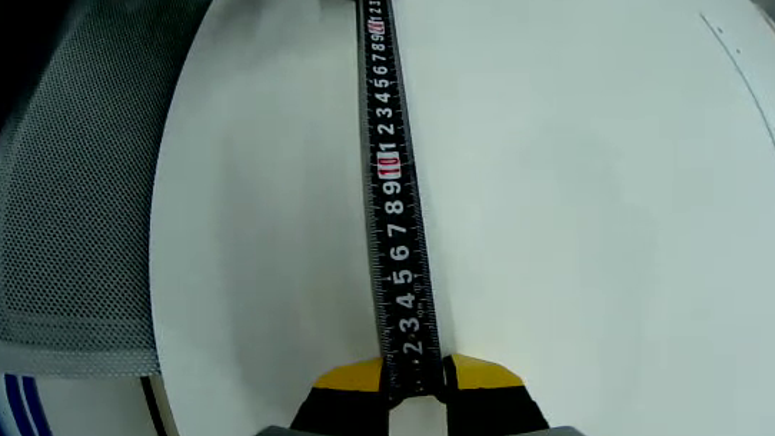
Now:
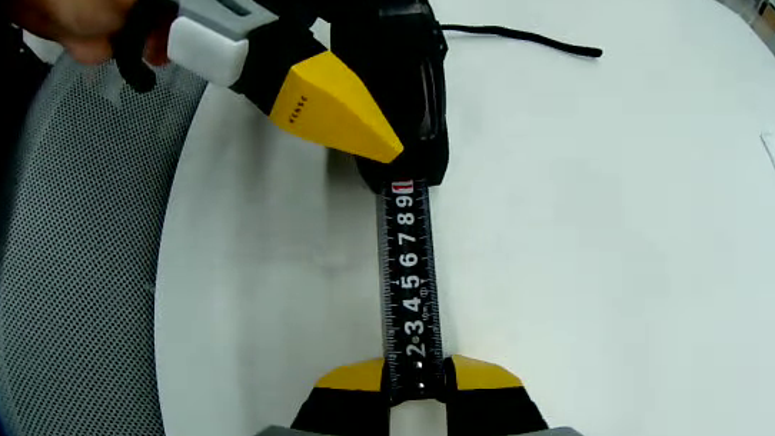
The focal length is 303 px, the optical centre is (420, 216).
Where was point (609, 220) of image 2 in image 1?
[530, 12]
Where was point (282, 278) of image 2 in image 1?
[281, 56]
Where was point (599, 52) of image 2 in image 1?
out of view
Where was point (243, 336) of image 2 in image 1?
[243, 102]
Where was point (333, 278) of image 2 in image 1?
[321, 46]
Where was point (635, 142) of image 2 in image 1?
out of view
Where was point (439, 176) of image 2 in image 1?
out of view
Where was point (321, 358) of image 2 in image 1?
[305, 93]
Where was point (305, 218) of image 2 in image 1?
[302, 23]
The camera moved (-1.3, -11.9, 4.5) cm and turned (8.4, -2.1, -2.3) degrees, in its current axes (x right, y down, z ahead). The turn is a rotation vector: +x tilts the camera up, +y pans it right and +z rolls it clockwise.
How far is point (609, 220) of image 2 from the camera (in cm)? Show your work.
Same point in image 1: (530, 12)
Lens distortion: too large to triangulate
Estimated depth ≈ 14.3 cm
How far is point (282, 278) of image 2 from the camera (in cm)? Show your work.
Same point in image 1: (281, 56)
Lens distortion: too large to triangulate
Estimated depth ≈ 14.5 cm
